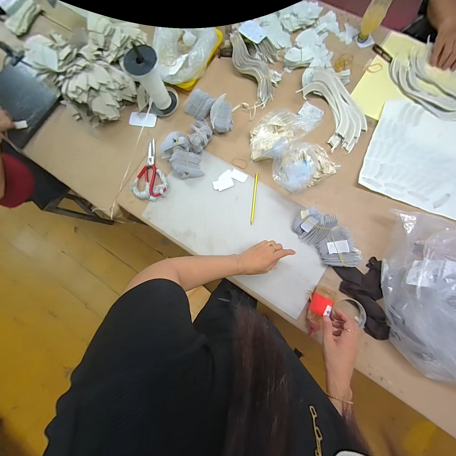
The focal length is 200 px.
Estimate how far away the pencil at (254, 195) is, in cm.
62.6
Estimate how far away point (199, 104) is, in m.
0.644
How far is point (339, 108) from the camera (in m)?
0.568
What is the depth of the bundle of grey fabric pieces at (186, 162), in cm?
63.7
